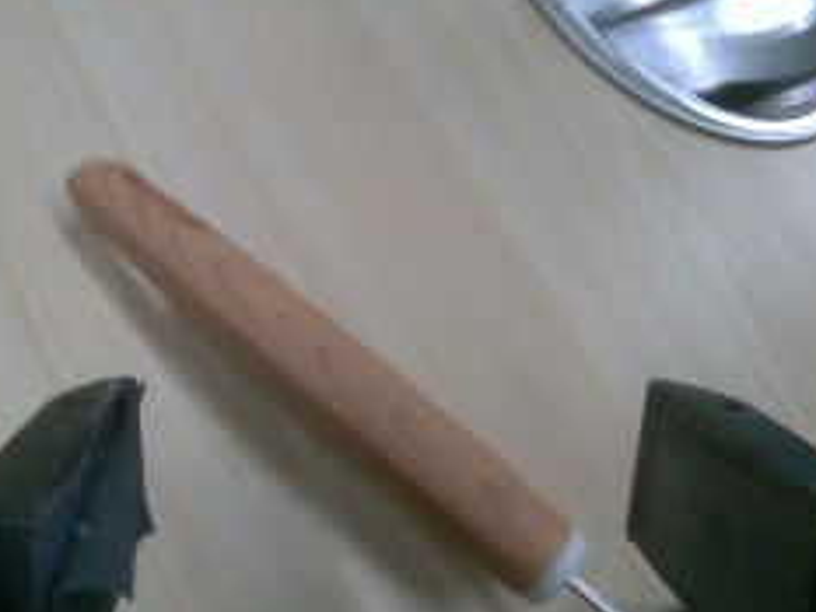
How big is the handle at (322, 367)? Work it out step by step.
Real span ≈ 12.3 cm
Endpoints: (87, 160), (565, 581)
Span in pixels = √((565 − 87)² + (581 − 160)²) = 637 px
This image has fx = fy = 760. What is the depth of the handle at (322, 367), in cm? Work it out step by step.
Depth = focal length × real span / span in pixels = 760 × 12.3 / 637 = 14.7 cm
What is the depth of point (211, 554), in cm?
14.8
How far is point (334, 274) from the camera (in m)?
0.18
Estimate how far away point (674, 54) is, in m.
0.24
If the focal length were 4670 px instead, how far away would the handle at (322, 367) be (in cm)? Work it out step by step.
Depth = focal length × real span / span in pixels = 4670 × 12.3 / 637 = 90.2 cm
